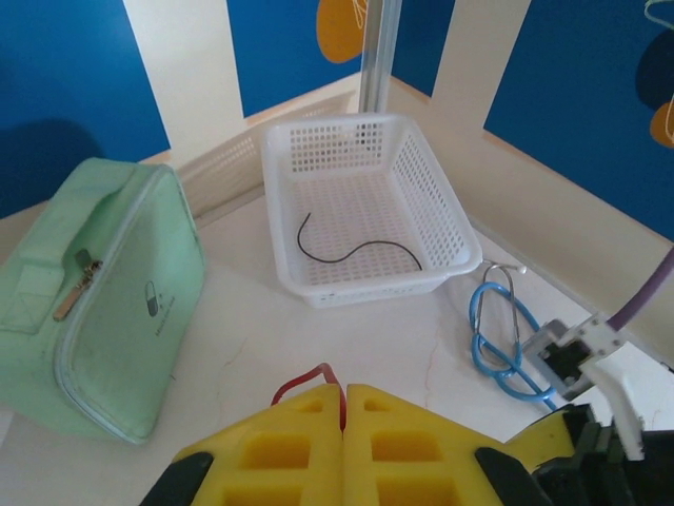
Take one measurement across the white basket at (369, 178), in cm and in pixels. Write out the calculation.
Physical size ~ 26.6 cm
Opposite edges: (270, 219), (454, 193)
Size in pixels = sqrt((454 - 270)**2 + (219 - 193)**2) = 186 px
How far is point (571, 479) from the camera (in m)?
0.20
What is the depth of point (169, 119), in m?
0.57
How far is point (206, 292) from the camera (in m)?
0.60
